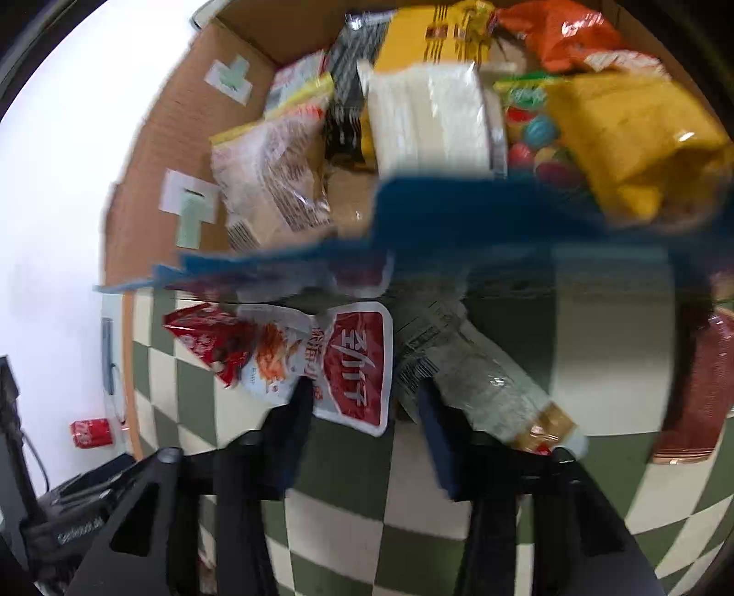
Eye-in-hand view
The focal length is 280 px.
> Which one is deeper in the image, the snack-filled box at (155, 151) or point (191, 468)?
Farther: the snack-filled box at (155, 151)
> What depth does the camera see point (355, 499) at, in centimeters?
14.8 centimeters or so.
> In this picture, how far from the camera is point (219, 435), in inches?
Maybe 7.3 inches.
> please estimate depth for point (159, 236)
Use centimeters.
Around 11.8 centimeters.
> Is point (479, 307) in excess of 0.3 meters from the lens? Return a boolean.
false
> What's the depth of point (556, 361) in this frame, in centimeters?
Estimated at 11.5 centimeters.
